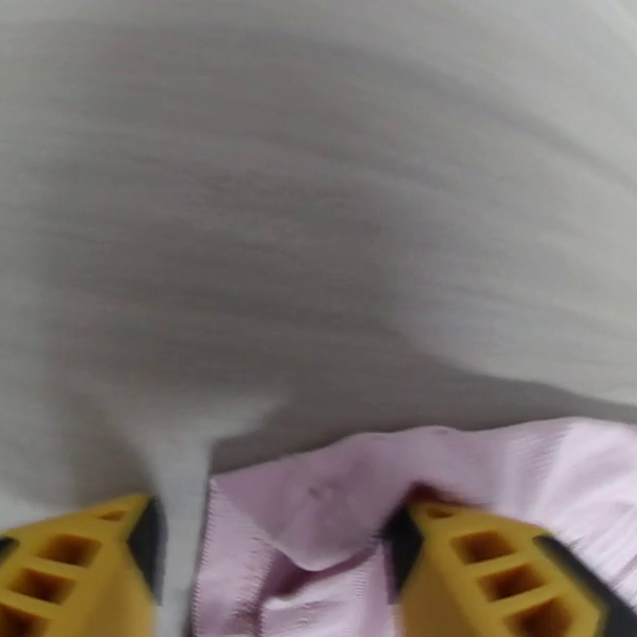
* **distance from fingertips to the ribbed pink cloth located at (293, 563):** 1.1 centimeters
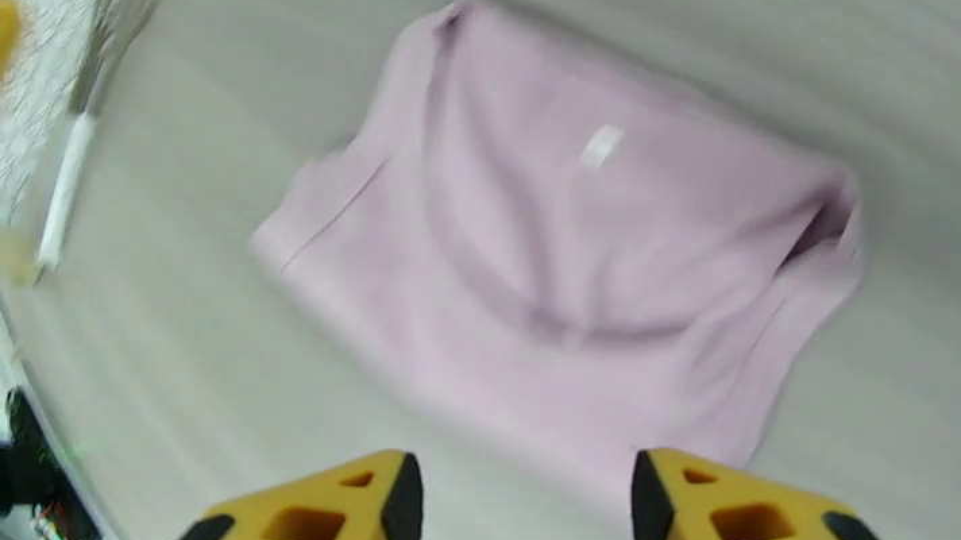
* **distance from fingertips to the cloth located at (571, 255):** 18.2 centimeters
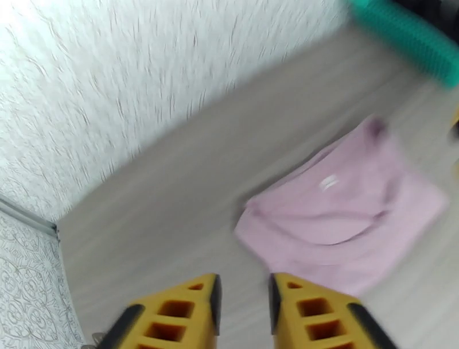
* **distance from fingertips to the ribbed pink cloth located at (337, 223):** 24.6 centimeters
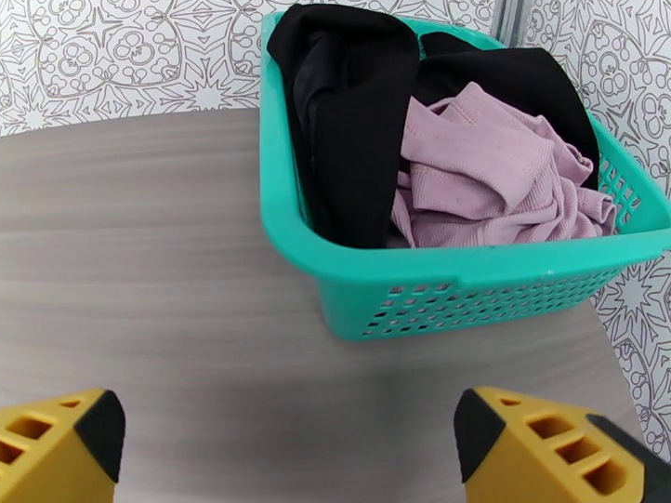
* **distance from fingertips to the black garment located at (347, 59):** 18.9 centimeters
